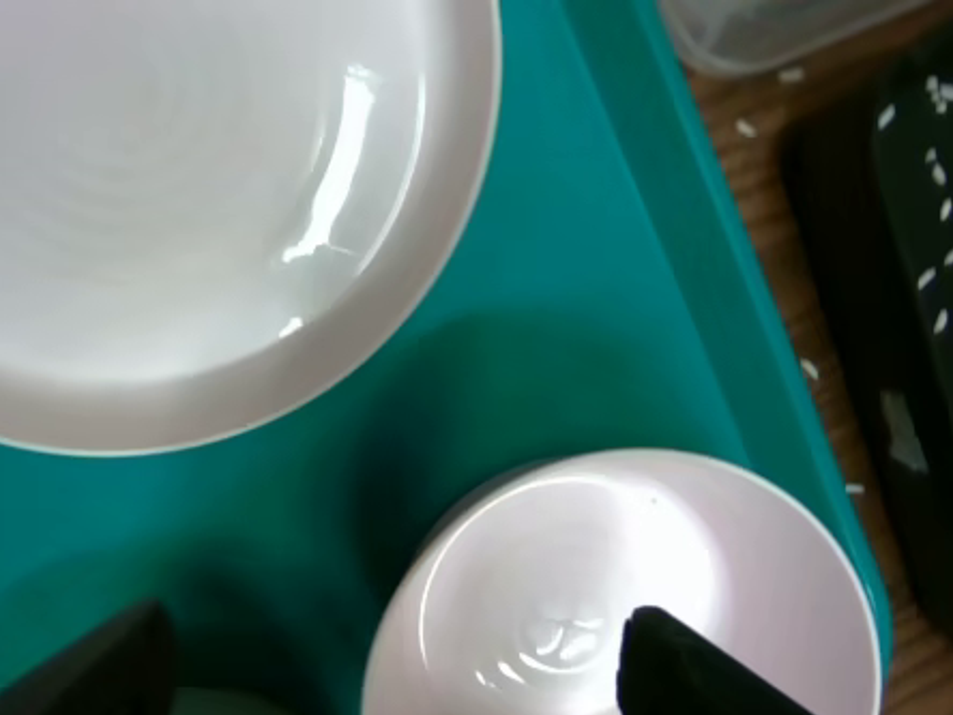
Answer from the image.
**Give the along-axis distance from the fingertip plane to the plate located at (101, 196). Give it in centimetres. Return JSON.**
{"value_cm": 11.4}

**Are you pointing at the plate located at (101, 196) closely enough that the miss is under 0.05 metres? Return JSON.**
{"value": false}

